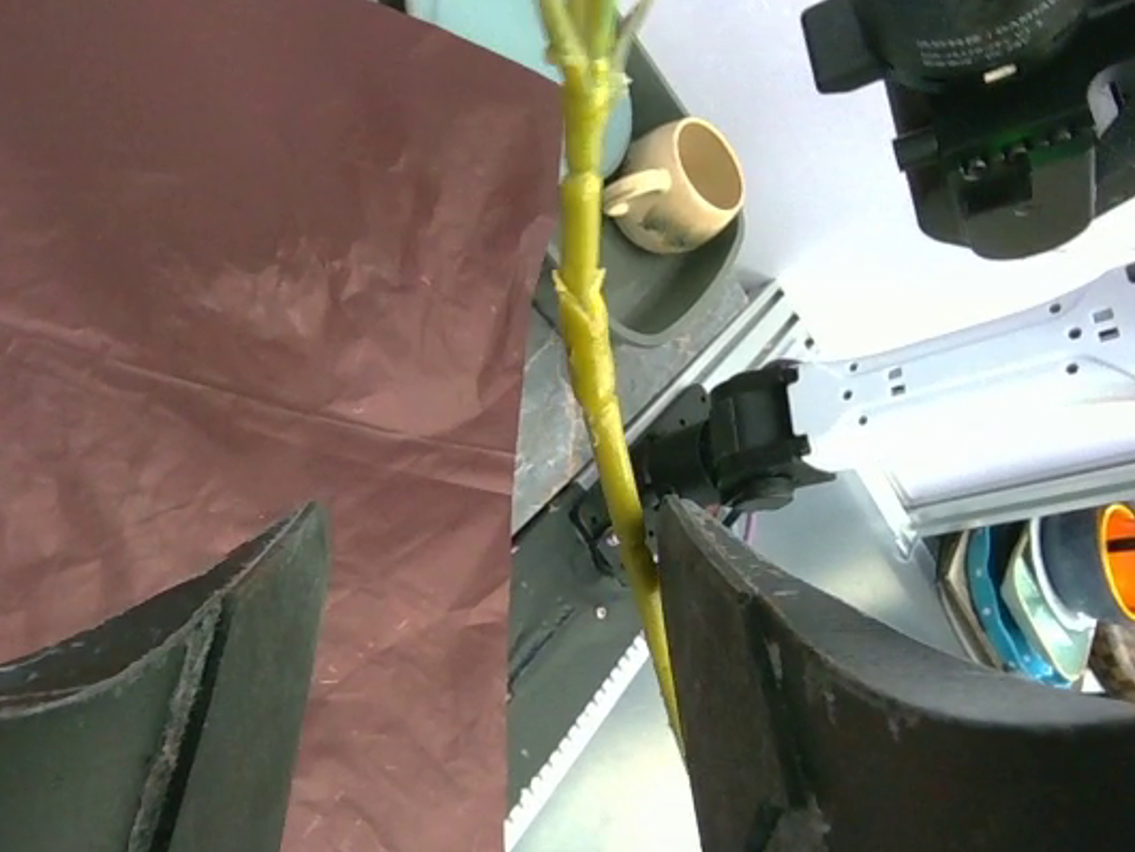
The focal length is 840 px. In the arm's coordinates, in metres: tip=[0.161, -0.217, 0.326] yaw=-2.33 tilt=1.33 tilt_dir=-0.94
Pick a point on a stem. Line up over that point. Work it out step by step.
Stem: pixel (589, 300)
Going straight down, the gripper lands at: (94, 664)
Error right in the image ~ -0.011 m, ignoring height (the point only appears right of the landing spot because of the viewpoint)
Error up in the image ~ 0.021 m
Image right, in the arm's axes = (cos(yaw), sin(yaw)) = (cos(-2.33), sin(-2.33)) = (-0.688, -0.725)
Image up, in the arm's axes = (-sin(yaw), cos(yaw)) = (0.725, -0.688)
Move = error right * image right + error up * image up = -0.011 * (-0.688, -0.725) + 0.021 * (0.725, -0.688) = (0.023, -0.006) m
Target = tip + move = (0.161, -0.217) + (0.023, -0.006) = (0.184, -0.223) m
Length of the move = sqrt(0.023**2 + (-0.006)**2) = 0.024 m
Lined up to begin with (within 0.02 m)? 0.024 >= 0.02, so no
